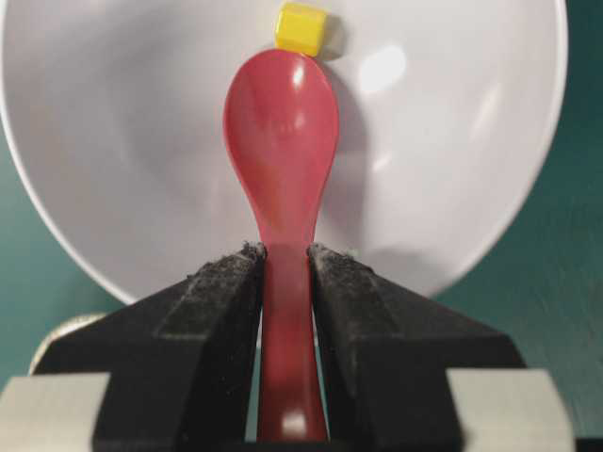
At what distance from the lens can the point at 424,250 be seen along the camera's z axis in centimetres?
17.0

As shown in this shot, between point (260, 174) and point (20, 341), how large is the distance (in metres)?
0.137

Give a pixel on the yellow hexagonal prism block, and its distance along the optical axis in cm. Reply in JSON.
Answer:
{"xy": [301, 28], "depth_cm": 19.8}

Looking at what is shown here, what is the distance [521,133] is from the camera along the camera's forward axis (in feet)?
0.532

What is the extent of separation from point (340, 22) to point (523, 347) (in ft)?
0.426

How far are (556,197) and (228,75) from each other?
12.0cm

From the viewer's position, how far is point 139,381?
7.5 centimetres

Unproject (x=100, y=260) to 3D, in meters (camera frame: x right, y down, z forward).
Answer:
(-0.055, 0.007, 0.170)

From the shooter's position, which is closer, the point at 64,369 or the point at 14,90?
the point at 64,369

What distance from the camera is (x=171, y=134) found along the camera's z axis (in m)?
0.205

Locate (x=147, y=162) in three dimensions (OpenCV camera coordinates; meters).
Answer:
(-0.049, -0.023, 0.198)

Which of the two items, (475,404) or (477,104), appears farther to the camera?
(477,104)

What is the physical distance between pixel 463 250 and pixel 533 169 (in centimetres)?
2.7

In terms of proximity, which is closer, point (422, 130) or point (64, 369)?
point (64, 369)

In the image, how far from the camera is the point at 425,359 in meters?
0.081

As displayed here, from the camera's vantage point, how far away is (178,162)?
0.667 ft

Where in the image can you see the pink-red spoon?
(284, 141)

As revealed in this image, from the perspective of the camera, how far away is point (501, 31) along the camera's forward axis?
173mm

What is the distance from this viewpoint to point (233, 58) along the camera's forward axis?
0.207m
